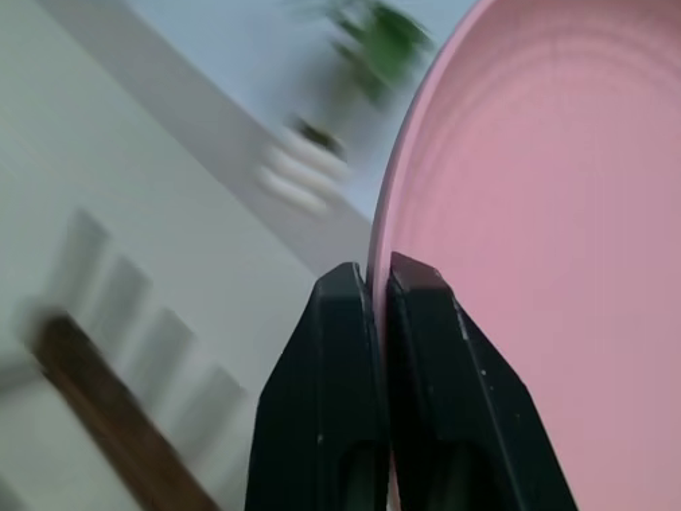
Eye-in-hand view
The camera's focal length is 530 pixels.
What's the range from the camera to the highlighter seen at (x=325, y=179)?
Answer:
not visible
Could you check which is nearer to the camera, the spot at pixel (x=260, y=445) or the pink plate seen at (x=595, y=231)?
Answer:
the spot at pixel (x=260, y=445)
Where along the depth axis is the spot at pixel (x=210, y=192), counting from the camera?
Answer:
around 0.572 metres
